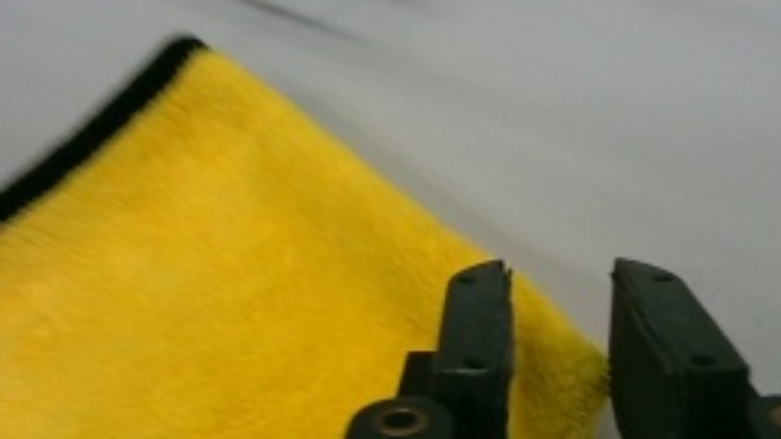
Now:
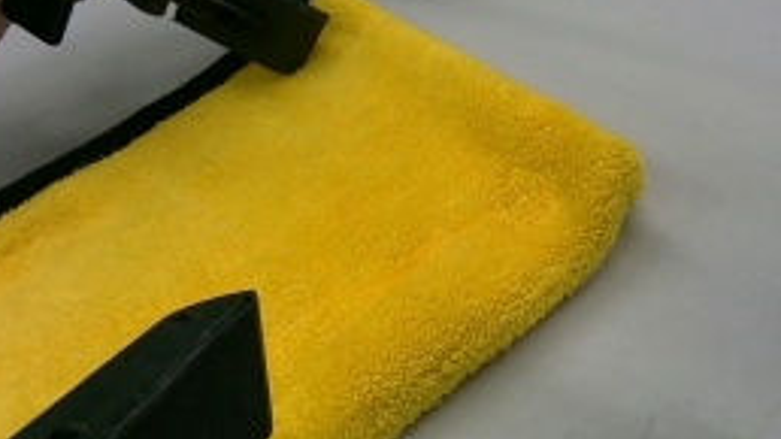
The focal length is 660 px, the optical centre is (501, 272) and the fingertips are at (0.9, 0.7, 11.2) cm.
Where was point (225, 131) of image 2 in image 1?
[69, 265]
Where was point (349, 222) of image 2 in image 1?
out of view
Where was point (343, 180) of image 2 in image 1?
[223, 366]
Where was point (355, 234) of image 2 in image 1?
out of view
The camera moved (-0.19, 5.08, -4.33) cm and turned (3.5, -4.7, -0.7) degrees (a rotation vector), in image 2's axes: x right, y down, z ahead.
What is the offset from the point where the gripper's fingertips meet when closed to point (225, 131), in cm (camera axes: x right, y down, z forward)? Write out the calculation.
Match in image 1: (69, 265)
Lens distortion: small
With the camera's turn undone = (69, 265) rotated by (-3.5, 4.7, 0.7) degrees = (142, 300)
Parallax in y = 300 - 131 = 169 px
Pixels from centre = 300 - 272 = 28 px
Depth = (focal length * move down - pixels from centre * move ahead) / parallax = (660 * 5.08 - 28 * (-4.33)) / 169 = (3352.8 - (-121.24)) / 169 = 3474.04 / 169 = 20.6 cm
Right of the camera = (x - centre x) * depth / focal length = (225 - 501) * 20.6 / 660 = -8.6 cm
Down from the camera = (y - centre y) * depth / focal length = (131 - 272) * 20.6 / 660 = -4.4 cm
Offset = (right, down, depth) - fingertips = (-8.6, -4.4, 20.6) - (0.9, 0.7, 11.2) = (-9.5, -5.1, 9.4) cm
Between the fingers? no
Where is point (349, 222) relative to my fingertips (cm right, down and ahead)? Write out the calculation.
Match in image 1: out of view, so can't triangulate
Depth ≈ 17.7 cm
Right of the camera = (x - centre x) * depth / focal length = (349 - 501) * 17.7 / 660 = -4.1 cm
Down from the camera = (y - centre y) * depth / focal length = (222 - 272) * 17.7 / 660 = -1.3 cm
Offset = (right, down, depth) - fingertips = (-4.1, -1.3, 17.7) - (0.9, 0.7, 11.2) = (-5.0, -2.0, 6.5) cm
Between the fingers? no
